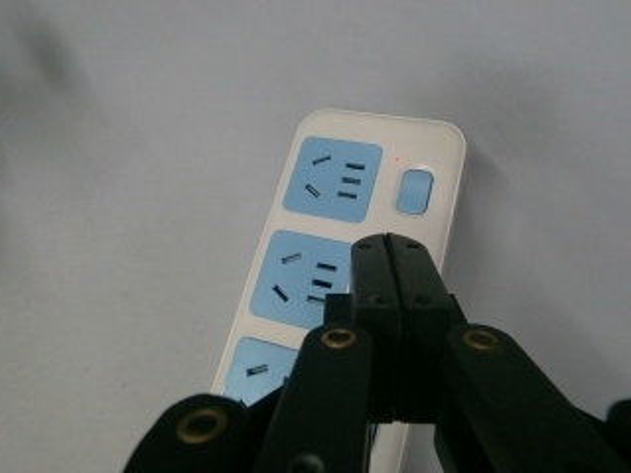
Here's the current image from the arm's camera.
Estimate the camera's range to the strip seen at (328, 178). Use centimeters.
16.9
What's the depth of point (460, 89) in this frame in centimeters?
20.0
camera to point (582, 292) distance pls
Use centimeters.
15.7
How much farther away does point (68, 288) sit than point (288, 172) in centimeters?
4.8
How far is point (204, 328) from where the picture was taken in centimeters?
19.5
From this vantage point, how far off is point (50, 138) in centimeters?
26.4
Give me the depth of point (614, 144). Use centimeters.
17.2
